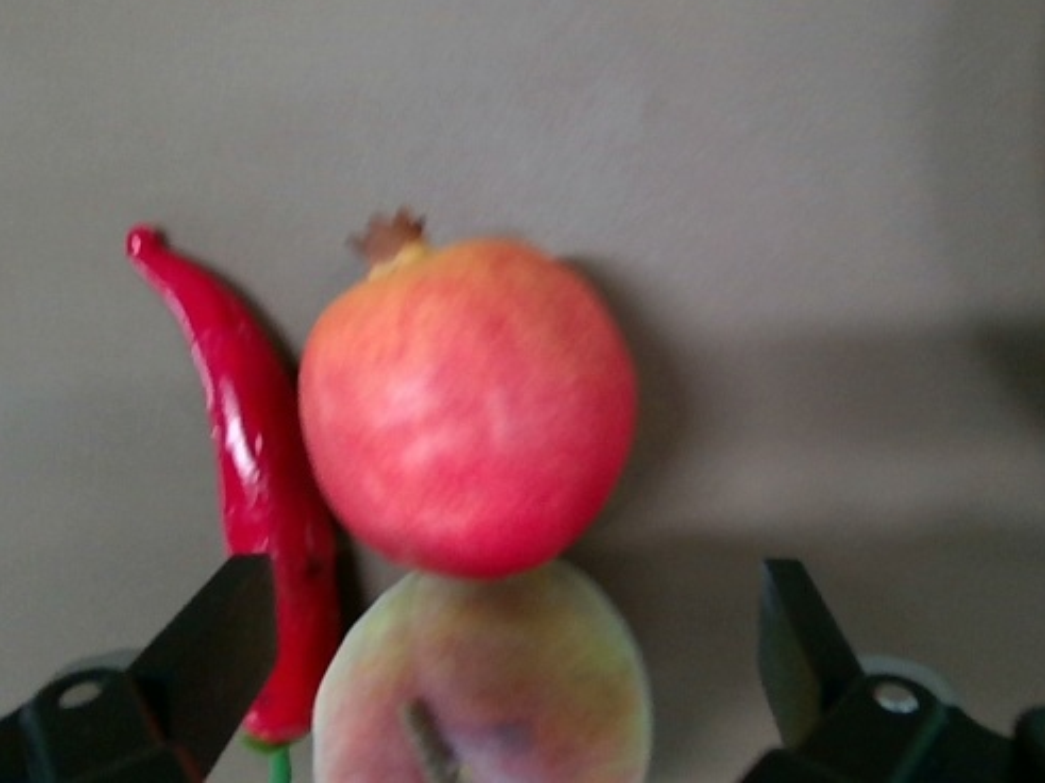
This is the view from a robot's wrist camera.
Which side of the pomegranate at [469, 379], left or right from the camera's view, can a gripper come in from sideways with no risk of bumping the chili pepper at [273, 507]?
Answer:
Right
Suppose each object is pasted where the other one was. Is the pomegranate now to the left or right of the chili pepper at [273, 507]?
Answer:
Left
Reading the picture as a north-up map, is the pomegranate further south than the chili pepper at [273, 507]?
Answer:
No
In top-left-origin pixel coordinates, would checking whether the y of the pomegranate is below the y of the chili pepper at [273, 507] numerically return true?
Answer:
Yes
